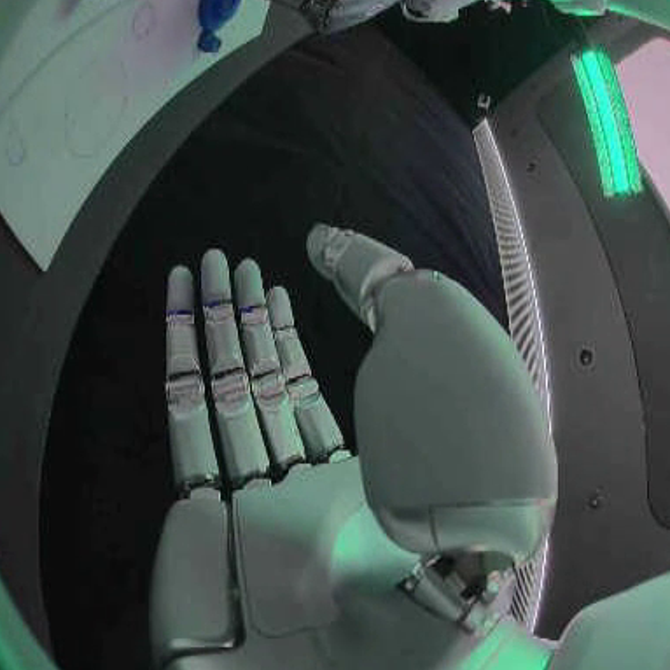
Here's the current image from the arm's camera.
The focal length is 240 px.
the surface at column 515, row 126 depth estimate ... 1.69 m
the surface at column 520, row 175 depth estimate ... 1.62 m
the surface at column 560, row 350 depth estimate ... 1.14 m
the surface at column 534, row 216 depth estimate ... 1.46 m
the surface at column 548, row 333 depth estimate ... 1.24 m
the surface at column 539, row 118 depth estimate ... 1.42 m
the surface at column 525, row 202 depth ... 1.55 m
